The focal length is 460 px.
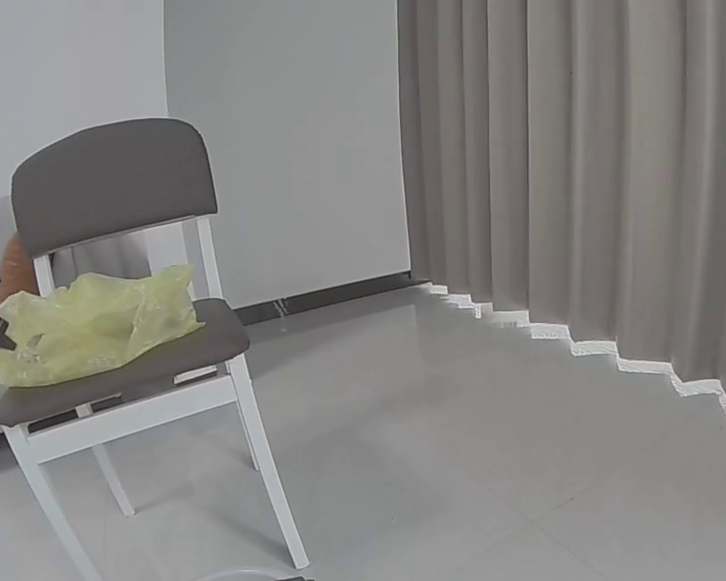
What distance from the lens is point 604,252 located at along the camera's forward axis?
1.381 metres

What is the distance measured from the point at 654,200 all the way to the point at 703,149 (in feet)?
0.757

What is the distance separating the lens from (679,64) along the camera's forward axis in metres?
1.031

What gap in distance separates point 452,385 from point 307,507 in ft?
2.043

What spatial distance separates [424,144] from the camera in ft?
7.606

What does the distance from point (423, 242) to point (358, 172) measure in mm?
505

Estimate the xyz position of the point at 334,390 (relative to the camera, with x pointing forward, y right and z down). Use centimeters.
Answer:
(149.2, -9.7, 31.4)

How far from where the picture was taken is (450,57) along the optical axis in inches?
77.88

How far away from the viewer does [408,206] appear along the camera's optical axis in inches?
100.82

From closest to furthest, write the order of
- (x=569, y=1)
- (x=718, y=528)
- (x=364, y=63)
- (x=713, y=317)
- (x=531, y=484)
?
(x=718, y=528)
(x=531, y=484)
(x=713, y=317)
(x=569, y=1)
(x=364, y=63)

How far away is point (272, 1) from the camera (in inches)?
83.23

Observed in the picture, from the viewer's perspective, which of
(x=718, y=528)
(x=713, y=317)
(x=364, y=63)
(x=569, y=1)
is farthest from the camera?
(x=364, y=63)

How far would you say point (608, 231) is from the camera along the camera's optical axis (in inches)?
53.47

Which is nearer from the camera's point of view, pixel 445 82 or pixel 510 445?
pixel 510 445

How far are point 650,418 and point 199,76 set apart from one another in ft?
7.412

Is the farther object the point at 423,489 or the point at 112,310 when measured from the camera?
the point at 423,489

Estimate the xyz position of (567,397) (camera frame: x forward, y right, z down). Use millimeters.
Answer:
(1187, 569, 299)

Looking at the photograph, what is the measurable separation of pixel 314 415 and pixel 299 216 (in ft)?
4.105

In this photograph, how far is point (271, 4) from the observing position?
2.112m

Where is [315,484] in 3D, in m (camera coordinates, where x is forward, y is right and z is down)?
(1.021, -0.124, 0.432)

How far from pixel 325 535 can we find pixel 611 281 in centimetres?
118.2

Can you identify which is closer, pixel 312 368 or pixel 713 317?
pixel 713 317

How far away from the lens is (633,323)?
126.5 cm
